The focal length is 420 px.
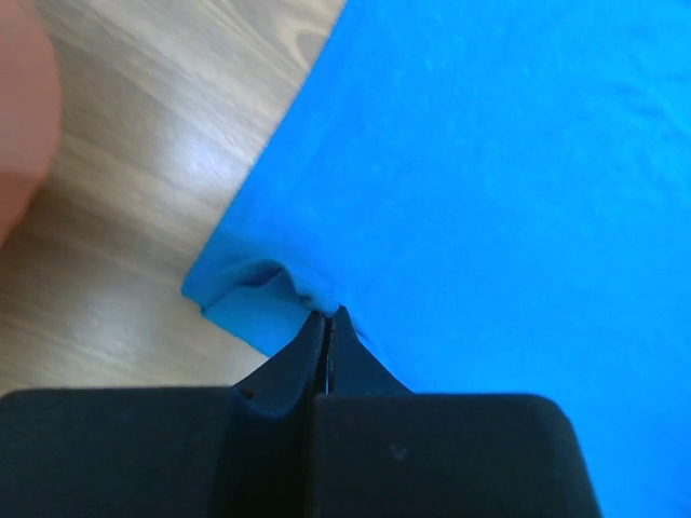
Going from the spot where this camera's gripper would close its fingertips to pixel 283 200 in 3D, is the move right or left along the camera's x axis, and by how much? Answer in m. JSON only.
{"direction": "left", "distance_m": 0.025}

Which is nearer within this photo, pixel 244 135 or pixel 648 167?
pixel 244 135

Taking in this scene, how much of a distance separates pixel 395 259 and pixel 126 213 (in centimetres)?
13.1

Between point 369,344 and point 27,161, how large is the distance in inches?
6.58

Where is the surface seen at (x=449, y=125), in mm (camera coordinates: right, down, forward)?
(54, -74, 225)

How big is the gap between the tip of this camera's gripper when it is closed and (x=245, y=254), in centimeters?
7.2

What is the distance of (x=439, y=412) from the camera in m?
0.032

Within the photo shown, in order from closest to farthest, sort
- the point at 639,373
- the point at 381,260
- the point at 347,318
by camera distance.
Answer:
the point at 347,318 < the point at 381,260 < the point at 639,373

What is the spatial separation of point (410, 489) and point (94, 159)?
19.7 cm

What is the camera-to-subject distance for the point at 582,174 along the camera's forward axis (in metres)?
0.254

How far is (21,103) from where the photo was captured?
0.141 meters

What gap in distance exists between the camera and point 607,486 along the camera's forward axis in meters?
0.292

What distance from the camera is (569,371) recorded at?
27.0 cm

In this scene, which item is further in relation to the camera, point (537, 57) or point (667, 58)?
point (667, 58)

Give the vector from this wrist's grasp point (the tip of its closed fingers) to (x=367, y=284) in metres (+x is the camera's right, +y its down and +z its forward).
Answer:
(0.016, -0.008, 0.073)

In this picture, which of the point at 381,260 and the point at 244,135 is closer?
the point at 244,135

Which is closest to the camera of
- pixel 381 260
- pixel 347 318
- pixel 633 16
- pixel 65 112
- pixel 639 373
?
pixel 347 318

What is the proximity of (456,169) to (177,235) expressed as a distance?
146 millimetres

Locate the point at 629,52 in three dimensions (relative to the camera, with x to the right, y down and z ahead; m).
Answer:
(0.171, -0.129, 0.254)

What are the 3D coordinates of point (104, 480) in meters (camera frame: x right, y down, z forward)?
(-0.017, 0.015, 0.029)

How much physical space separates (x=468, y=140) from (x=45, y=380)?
23.5cm

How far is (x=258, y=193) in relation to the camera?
0.657 ft

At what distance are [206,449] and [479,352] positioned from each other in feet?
0.771

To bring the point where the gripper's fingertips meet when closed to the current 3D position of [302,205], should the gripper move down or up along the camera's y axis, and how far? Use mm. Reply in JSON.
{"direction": "up", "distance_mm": 47}

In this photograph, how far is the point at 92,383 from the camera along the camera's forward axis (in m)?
0.189

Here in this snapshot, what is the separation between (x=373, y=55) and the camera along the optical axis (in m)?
0.208

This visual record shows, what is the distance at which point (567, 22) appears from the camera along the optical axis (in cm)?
23.9
